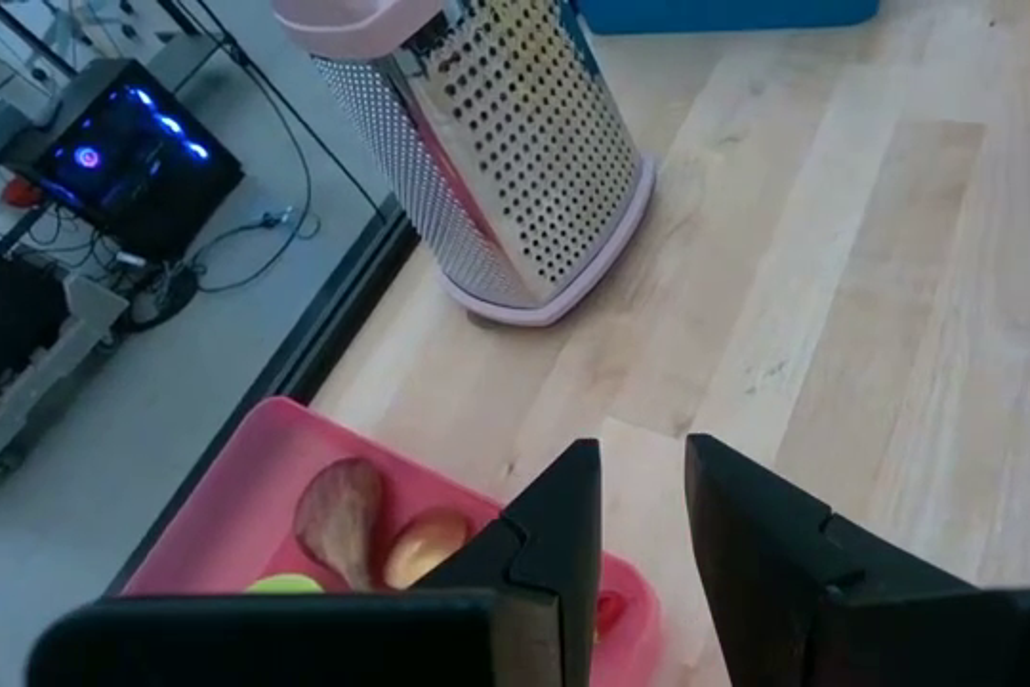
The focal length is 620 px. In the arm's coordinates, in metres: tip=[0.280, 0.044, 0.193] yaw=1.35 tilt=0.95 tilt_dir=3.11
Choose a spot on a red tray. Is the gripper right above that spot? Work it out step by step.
Red tray: pixel (224, 546)
Going straight down, the gripper lands at: (723, 636)
Gap right in the image ≈ -0.294 m
Gap up in the image ≈ 0.060 m
Image right, in the arm's axes = (cos(yaw), sin(yaw)) = (cos(1.35), sin(1.35)) = (0.219, 0.976)
Image up, in the arm's axes = (-sin(yaw), cos(yaw)) = (-0.976, 0.219)
Move = gap right × image right + gap up × image up = -0.294 × (0.219, 0.976) + 0.060 × (-0.976, 0.219) = (-0.123, -0.274) m
Target = tip + move = (0.280, 0.044) + (-0.123, -0.274) = (0.157, -0.230) m
Distance to move = √((-0.123)² + (-0.274)²) = 0.300 m
Lined up (within 0.02 m)? 0.300 ≥ 0.02, so no
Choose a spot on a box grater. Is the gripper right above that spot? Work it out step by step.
Box grater: pixel (466, 79)
Going straight down, the gripper lands at: (723, 636)
Gap right in the image ≈ -0.076 m
Gap up in the image ≈ 0.209 m
Image right, in the arm's axes = (cos(yaw), sin(yaw)) = (cos(1.35), sin(1.35)) = (0.219, 0.976)
Image up, in the arm's axes = (-sin(yaw), cos(yaw)) = (-0.976, 0.219)
Move = gap right × image right + gap up × image up = -0.076 × (0.219, 0.976) + 0.209 × (-0.976, 0.219) = (-0.221, -0.028) m
Target = tip + move = (0.280, 0.044) + (-0.221, -0.028) = (0.059, 0.016) m
Distance to move = √((-0.221)² + (-0.028)²) = 0.223 m
Lined up (within 0.02 m)? 0.223 ≥ 0.02, so no
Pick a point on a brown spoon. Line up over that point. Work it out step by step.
Brown spoon: pixel (342, 495)
Going straight down, the gripper lands at: (723, 636)
Gap right in the image ≈ -0.210 m
Gap up in the image ≈ 0.082 m
Image right, in the arm's axes = (cos(yaw), sin(yaw)) = (cos(1.35), sin(1.35)) = (0.219, 0.976)
Image up, in the arm's axes = (-sin(yaw), cos(yaw)) = (-0.976, 0.219)
Move = gap right × image right + gap up × image up = -0.210 × (0.219, 0.976) + 0.082 × (-0.976, 0.219) = (-0.126, -0.187) m
Target = tip + move = (0.280, 0.044) + (-0.126, -0.187) = (0.154, -0.143) m
Distance to move = √((-0.126)² + (-0.187)²) = 0.225 m
Lined up to begin with (within 0.02 m)? 0.225 ≥ 0.02, so no
